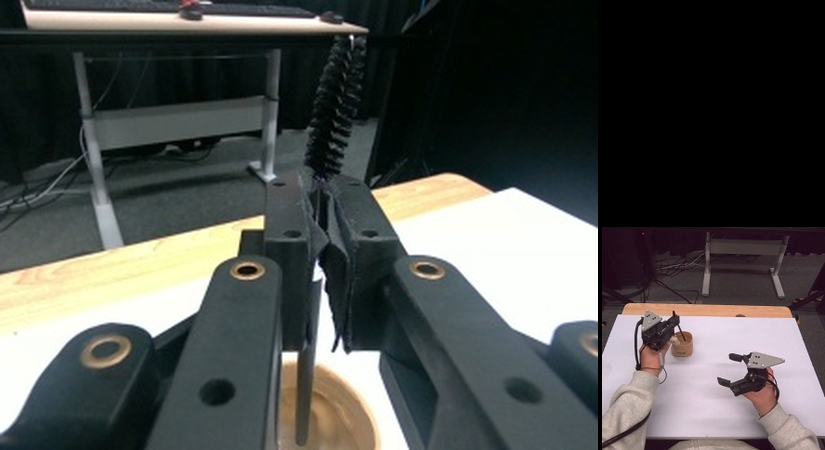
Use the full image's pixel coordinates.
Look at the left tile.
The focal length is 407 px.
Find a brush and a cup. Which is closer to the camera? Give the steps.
Brush: at (333, 96), depth ≈ 10.9 cm
Cup: at (337, 422), depth ≈ 18.8 cm
Compare the depths: 10.9 < 18.8
Closer: brush
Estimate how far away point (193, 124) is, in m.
1.709
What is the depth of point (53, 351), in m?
0.279
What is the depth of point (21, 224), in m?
1.559
